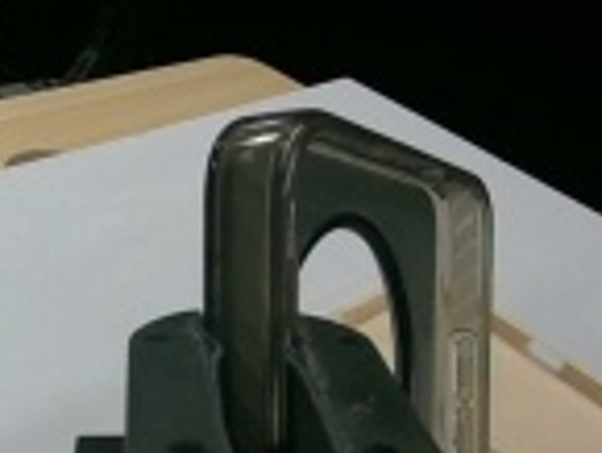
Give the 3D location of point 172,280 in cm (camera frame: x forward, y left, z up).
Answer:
(39.7, 5.8, -2.4)

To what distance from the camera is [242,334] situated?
0.104m

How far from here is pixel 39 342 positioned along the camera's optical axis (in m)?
0.340

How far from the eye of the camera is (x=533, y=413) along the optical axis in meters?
0.380

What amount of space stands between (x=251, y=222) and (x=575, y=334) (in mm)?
365

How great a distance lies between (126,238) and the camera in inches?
16.32

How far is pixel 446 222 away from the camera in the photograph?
0.472 ft

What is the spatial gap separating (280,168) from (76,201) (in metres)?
0.341

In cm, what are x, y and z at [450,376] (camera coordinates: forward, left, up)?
(15.1, -2.4, -2.5)

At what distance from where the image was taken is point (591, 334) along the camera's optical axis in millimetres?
445

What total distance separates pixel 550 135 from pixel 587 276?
0.695 m

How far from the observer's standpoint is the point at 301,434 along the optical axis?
0.092 metres

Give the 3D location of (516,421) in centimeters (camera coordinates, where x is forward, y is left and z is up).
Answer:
(37.2, -8.5, -7.9)

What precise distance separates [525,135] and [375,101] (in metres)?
0.603

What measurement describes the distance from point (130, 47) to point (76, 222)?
111.4 cm

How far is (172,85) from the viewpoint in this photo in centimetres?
61.7

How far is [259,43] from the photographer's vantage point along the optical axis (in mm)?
1409

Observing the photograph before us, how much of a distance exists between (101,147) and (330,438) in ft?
1.370
